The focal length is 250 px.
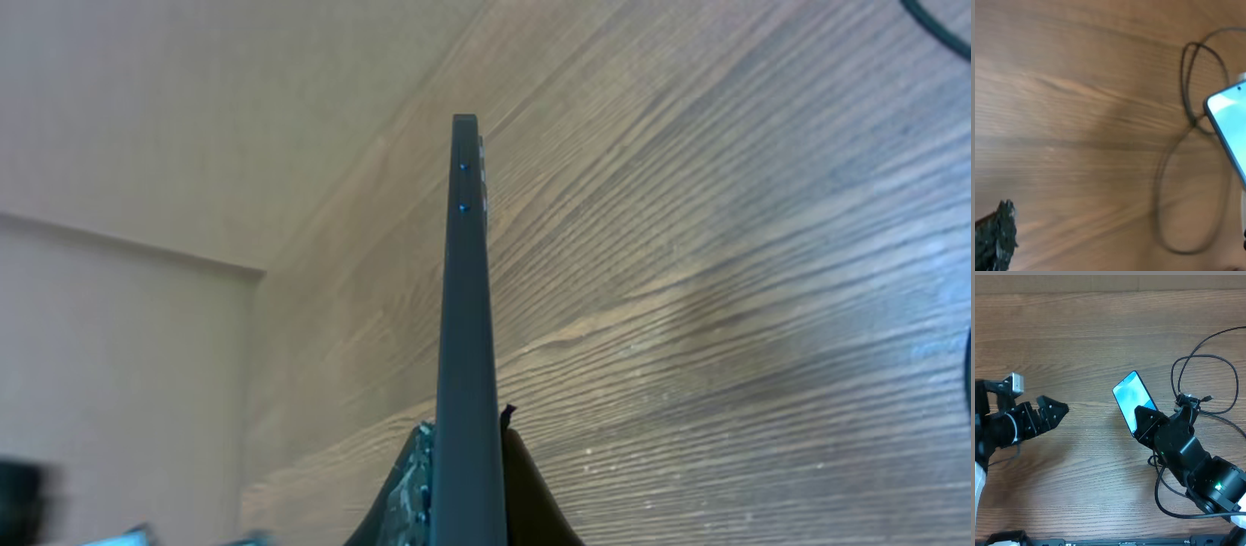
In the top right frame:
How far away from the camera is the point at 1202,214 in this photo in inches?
19.15

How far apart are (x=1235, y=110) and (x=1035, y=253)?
25.5 centimetres

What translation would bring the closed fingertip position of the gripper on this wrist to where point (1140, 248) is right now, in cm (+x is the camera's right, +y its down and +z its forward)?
(3.8, 14.1, 28.0)

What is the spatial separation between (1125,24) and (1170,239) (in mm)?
365

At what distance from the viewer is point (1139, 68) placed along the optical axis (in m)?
0.380

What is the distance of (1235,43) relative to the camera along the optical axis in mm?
591

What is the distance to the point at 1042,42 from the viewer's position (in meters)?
0.285

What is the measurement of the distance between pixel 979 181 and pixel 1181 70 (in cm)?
36.6

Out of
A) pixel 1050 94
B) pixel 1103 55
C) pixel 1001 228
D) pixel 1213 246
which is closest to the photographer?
pixel 1001 228

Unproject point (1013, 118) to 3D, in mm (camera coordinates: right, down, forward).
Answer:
(-101, -18, 265)

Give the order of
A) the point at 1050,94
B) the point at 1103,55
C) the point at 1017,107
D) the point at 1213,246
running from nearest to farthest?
the point at 1017,107 → the point at 1050,94 → the point at 1103,55 → the point at 1213,246

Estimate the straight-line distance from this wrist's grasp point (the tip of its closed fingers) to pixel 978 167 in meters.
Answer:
0.201

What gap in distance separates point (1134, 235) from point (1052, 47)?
0.285m

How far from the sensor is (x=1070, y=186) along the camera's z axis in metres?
0.303

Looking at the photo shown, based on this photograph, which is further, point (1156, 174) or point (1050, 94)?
point (1156, 174)

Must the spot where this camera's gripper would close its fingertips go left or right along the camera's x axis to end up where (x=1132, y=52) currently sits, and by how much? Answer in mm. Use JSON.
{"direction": "right", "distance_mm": 26}

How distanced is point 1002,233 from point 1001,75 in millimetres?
207

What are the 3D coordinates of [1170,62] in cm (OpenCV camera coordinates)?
(10.7, -13.0, 42.8)

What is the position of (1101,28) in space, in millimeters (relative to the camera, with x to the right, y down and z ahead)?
(-12, -147, 336)

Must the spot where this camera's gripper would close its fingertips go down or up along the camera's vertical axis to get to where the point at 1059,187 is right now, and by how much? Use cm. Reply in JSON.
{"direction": "down", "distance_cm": 2.8}

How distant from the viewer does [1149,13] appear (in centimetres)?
39.5

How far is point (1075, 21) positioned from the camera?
313mm

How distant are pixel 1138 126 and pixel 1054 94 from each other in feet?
0.460

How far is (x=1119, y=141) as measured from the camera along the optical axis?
353mm

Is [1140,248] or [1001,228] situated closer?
[1001,228]

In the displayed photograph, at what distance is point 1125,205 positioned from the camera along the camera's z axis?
0.357 meters
